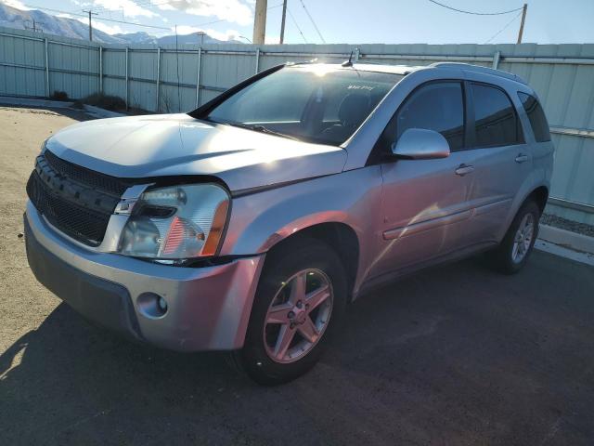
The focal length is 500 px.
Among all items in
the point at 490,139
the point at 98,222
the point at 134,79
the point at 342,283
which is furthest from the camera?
the point at 134,79

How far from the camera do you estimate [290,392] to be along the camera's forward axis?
8.80 feet

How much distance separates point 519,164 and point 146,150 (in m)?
3.29

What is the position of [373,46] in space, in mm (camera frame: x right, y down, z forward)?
(1562, -3588, 10125)

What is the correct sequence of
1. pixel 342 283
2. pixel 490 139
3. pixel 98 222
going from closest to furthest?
pixel 98 222
pixel 342 283
pixel 490 139

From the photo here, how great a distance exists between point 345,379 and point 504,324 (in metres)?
1.65

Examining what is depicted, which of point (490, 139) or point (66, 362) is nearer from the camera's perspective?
point (66, 362)

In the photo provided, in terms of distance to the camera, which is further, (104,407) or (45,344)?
(45,344)

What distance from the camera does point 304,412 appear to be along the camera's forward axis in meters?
2.53

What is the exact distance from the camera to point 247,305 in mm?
2326

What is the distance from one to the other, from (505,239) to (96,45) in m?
21.9

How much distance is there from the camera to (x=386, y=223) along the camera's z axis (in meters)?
3.06

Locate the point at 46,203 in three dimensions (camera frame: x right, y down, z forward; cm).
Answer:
(-136, -11, 270)

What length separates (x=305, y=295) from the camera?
2.72 metres

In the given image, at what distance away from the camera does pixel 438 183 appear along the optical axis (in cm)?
341

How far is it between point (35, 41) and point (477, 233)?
2274 centimetres

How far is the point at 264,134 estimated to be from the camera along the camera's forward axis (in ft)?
10.1

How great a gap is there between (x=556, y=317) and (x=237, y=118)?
3.05m

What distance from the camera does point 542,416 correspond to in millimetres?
2723

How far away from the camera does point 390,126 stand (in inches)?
121

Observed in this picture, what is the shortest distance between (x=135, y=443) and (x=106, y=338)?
37.3 inches

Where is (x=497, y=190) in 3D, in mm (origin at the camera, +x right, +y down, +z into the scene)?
(1686, -269, 4164)
